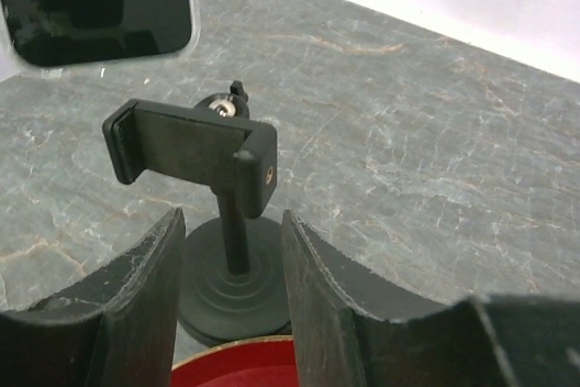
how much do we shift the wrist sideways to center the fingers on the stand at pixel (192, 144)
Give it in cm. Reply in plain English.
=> To line the gripper up with the stand at pixel (192, 144), it needs to move 2 cm to the left.
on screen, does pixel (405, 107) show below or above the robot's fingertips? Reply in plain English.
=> Pixel (405, 107) appears above the robot's fingertips in the photo.
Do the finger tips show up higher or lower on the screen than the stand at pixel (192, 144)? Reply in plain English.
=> The finger tips are lower in the frame.
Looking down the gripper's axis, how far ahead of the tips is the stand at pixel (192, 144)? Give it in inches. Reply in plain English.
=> In the gripper's forward direction, the gap from the tips to the stand at pixel (192, 144) measures 2 in.
